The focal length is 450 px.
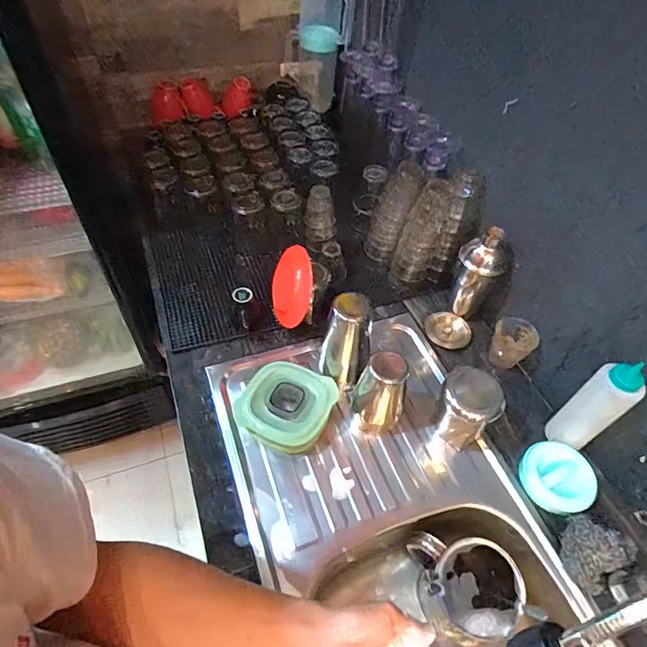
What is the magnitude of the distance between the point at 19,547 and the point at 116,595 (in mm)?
137

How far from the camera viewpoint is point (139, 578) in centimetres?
39.7

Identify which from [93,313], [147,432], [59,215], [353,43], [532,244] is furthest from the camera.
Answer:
[147,432]

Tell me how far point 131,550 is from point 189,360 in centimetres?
40.1

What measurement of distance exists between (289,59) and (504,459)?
46.93 inches

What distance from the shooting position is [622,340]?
636 millimetres

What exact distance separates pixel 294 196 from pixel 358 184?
172 millimetres

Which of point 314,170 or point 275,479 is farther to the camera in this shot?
point 314,170

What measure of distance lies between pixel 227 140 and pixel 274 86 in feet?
1.120

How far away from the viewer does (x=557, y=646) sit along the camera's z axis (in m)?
0.365

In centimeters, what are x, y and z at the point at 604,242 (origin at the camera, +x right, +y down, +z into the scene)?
(41.1, -11.8, 65.3)

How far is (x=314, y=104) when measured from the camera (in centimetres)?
123.3

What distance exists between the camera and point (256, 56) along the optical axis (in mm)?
1258

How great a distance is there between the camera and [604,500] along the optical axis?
2.306ft

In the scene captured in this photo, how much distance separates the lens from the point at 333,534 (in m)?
0.620

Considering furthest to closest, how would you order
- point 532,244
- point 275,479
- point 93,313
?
point 93,313
point 532,244
point 275,479

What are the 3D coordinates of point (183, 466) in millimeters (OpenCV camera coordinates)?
(-487, 495, 1552)

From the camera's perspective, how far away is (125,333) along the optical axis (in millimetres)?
1294

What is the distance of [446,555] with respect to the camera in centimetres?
60.9

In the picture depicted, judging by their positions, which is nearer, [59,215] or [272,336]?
[272,336]

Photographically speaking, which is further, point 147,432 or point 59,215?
point 147,432

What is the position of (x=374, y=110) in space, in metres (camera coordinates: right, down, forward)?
(0.121, -0.505, 1.061)

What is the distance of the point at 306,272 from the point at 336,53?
729mm
